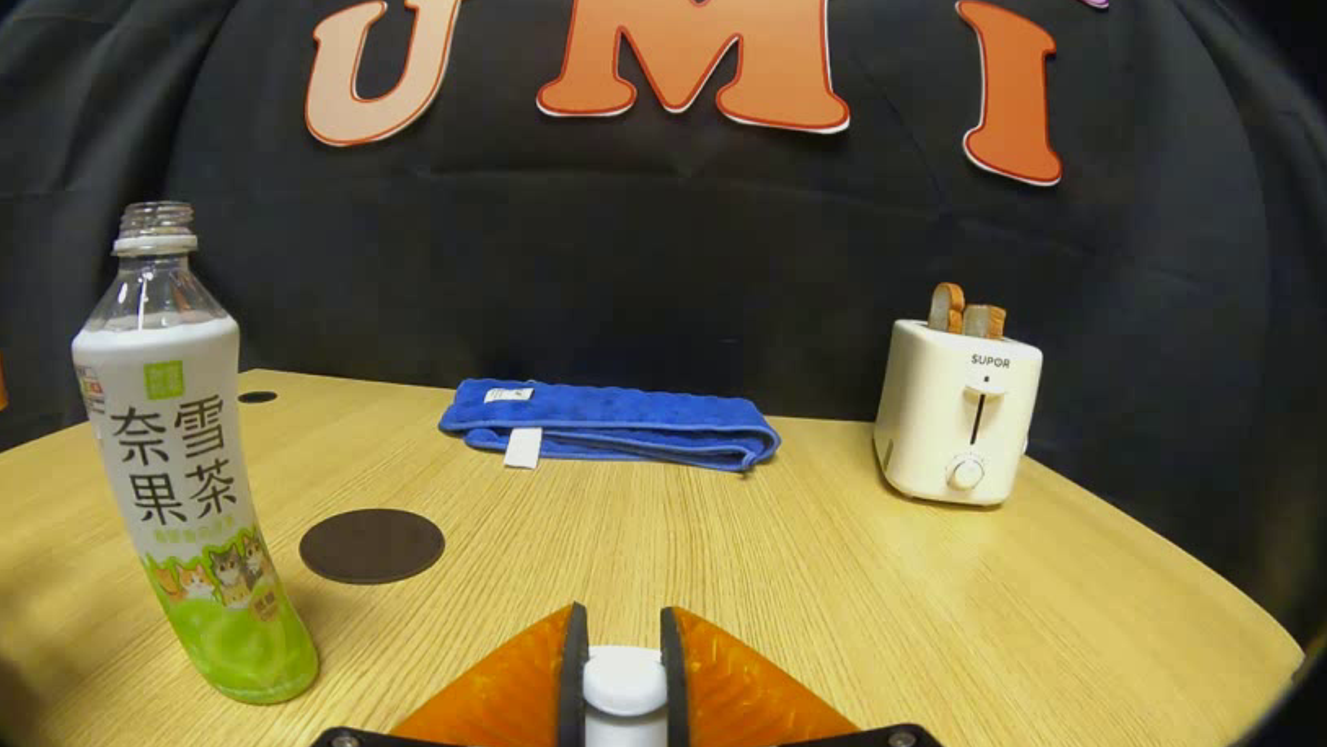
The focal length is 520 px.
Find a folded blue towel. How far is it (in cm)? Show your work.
Position in the image: (607, 423)
Edge pixels: (442, 419), (779, 441)
Apparent size = sqrt((779 - 442)**2 + (441 - 419)**2) = 338 px
Actual size ~ 35.4 cm
Distance from the camera = focal length * actual size / apparent size = 520 * 35.4 / 338 = 54.5 cm
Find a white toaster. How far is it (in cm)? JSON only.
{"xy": [957, 413], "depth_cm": 37.5}
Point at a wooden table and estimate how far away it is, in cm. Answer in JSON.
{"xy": [872, 602], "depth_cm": 26.1}
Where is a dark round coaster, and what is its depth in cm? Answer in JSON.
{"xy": [370, 543], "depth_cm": 29.7}
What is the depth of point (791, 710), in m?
0.087
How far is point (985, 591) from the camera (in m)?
0.254
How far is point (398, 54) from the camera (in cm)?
54.4
